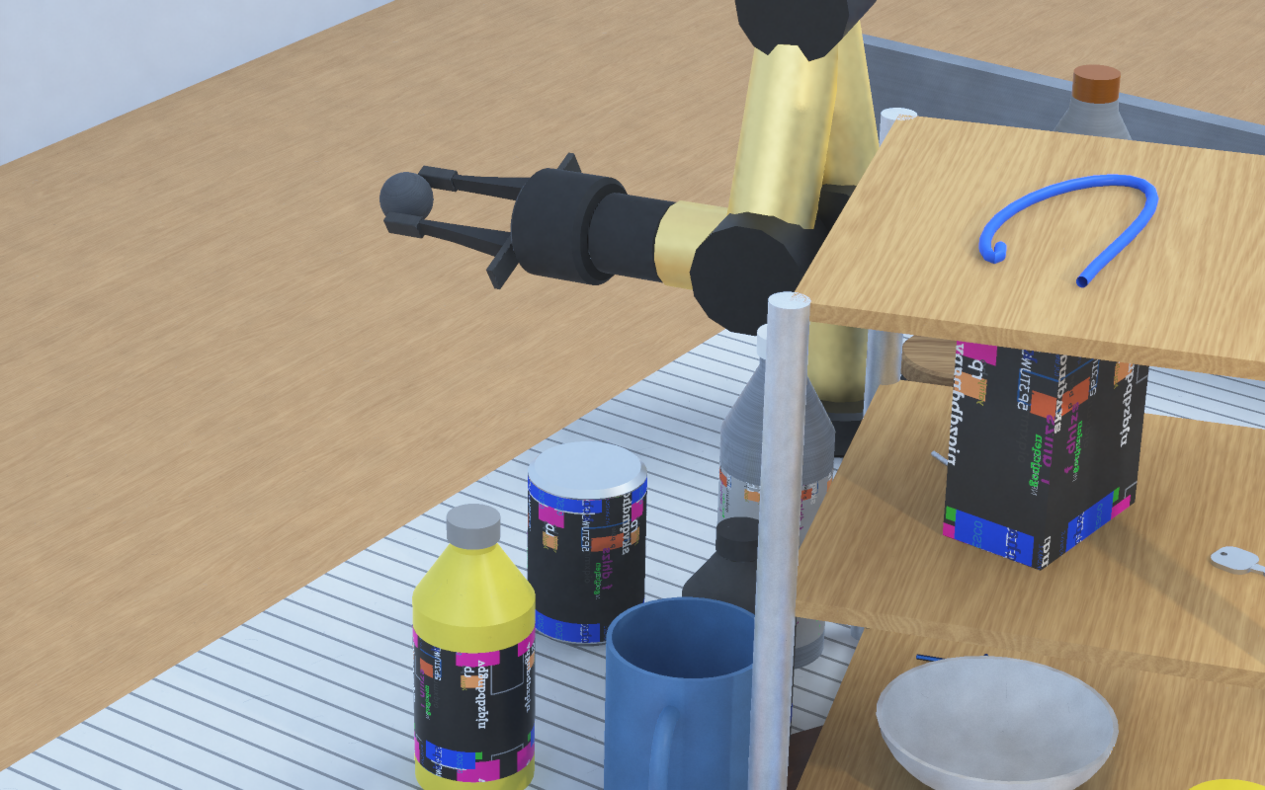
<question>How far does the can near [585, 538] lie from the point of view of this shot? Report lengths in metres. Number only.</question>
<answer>1.79</answer>
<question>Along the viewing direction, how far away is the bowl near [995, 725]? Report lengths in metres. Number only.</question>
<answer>1.73</answer>
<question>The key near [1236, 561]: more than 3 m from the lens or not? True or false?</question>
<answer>False.</answer>
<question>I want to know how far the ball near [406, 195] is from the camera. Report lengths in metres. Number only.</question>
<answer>2.14</answer>
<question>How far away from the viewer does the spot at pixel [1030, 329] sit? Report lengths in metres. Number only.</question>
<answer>1.43</answer>
